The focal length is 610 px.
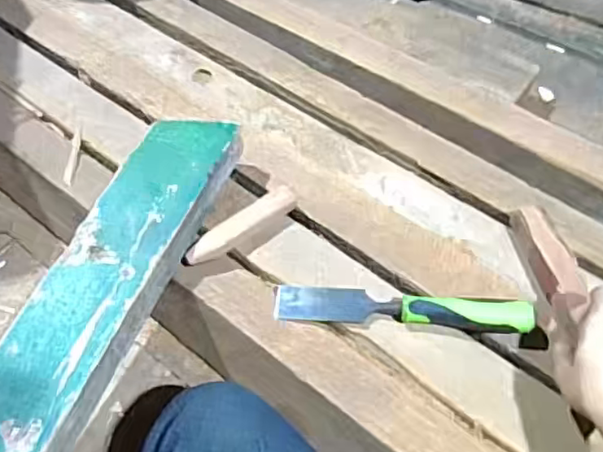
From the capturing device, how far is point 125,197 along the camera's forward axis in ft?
2.13

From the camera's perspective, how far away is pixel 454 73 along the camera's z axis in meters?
0.96

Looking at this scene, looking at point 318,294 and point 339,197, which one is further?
point 339,197

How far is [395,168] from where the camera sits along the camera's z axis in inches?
31.12

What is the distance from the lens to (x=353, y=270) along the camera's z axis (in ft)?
2.25

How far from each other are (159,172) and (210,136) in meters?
0.07

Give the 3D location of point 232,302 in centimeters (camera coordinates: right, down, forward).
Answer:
(-7.6, 8.2, 65.7)

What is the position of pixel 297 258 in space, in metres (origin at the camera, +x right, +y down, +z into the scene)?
(-0.006, 0.035, 0.693)

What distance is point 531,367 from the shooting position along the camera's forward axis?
632 mm

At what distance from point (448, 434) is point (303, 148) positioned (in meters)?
0.39

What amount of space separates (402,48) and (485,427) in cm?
61.6

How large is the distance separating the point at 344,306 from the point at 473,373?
14.3 centimetres

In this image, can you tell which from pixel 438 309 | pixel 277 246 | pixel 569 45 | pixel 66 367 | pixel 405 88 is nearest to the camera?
pixel 66 367

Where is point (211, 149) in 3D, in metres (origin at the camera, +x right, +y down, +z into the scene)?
(-0.103, -0.089, 0.685)

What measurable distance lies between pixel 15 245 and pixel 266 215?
1.256 feet

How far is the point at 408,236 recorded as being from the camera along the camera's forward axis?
71.9cm

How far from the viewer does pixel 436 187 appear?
0.78 meters

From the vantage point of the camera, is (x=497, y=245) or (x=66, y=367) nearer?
(x=66, y=367)

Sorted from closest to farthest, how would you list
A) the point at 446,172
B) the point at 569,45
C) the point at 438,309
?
1. the point at 438,309
2. the point at 446,172
3. the point at 569,45

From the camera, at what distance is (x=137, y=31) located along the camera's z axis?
95.3 cm

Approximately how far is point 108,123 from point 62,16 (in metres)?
0.29

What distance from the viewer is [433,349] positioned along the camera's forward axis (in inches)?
25.20
